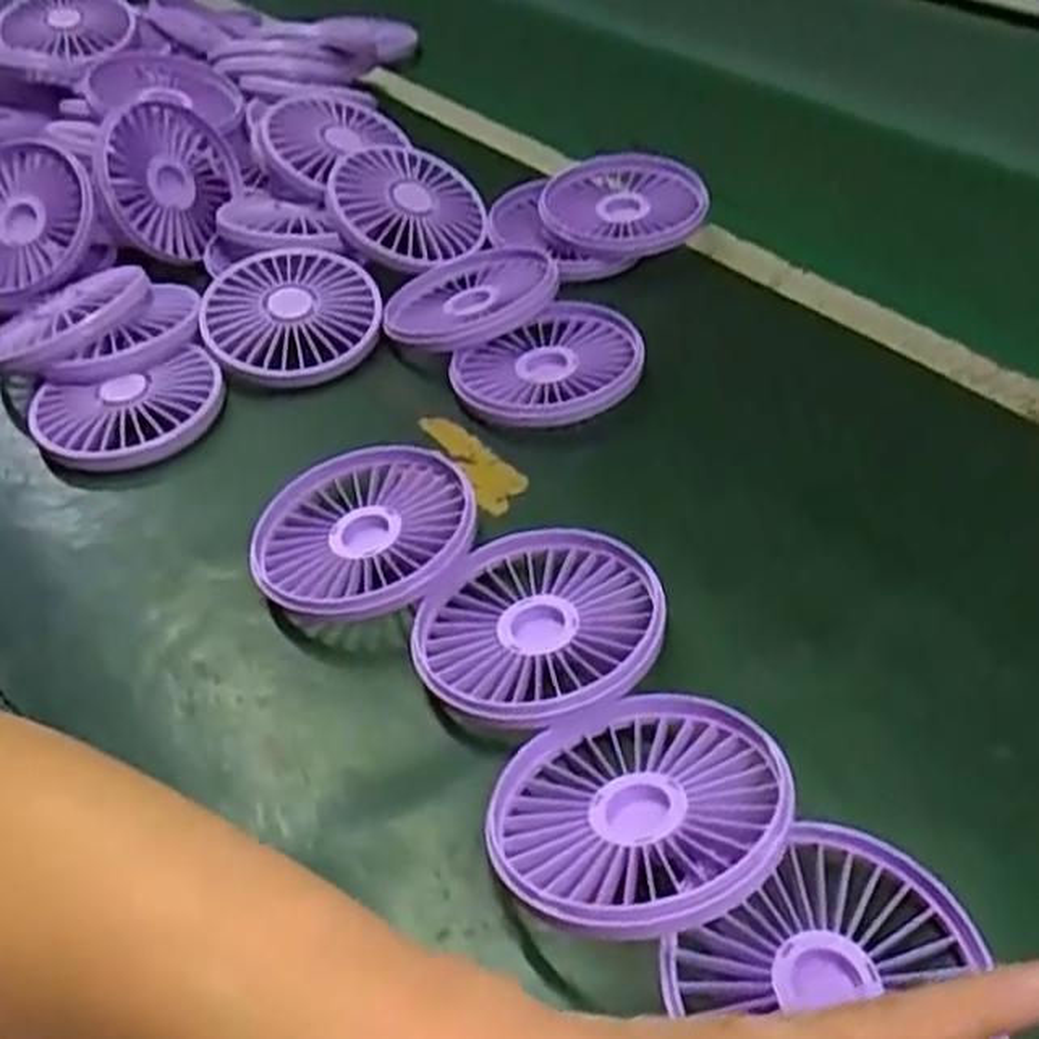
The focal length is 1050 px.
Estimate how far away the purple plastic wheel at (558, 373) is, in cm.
49.2
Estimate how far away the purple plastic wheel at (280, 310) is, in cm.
53.1
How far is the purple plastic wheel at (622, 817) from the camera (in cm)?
31.1
